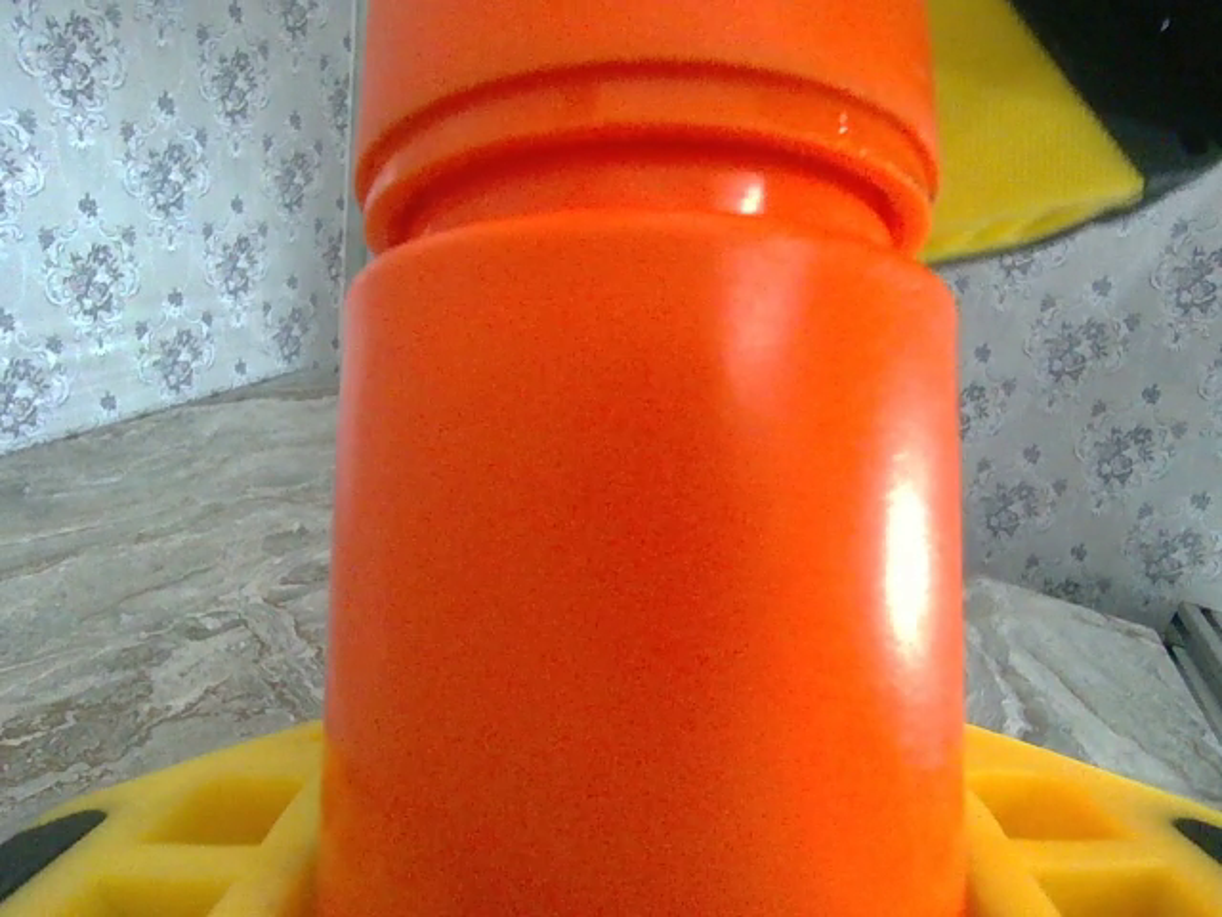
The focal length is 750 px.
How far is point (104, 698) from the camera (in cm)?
29.8
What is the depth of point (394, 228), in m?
0.06
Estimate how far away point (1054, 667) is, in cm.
44.7
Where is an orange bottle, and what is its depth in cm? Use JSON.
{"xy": [640, 575], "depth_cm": 4.6}
